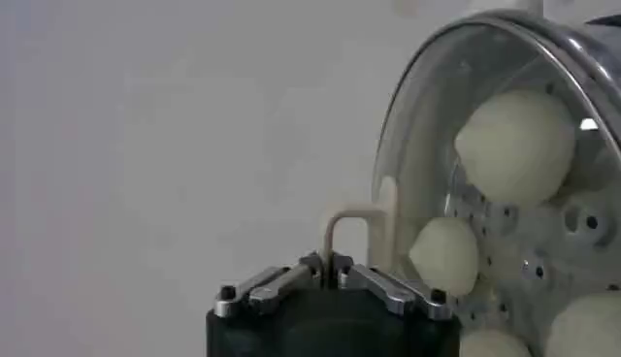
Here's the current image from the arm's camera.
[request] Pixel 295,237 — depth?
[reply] 56.6 centimetres
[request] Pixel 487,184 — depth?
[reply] 21.9 centimetres
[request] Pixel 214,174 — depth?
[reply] 56.2 centimetres
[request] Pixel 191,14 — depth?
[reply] 54.6 centimetres
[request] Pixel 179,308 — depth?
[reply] 57.8 centimetres
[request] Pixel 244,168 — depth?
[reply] 56.0 centimetres
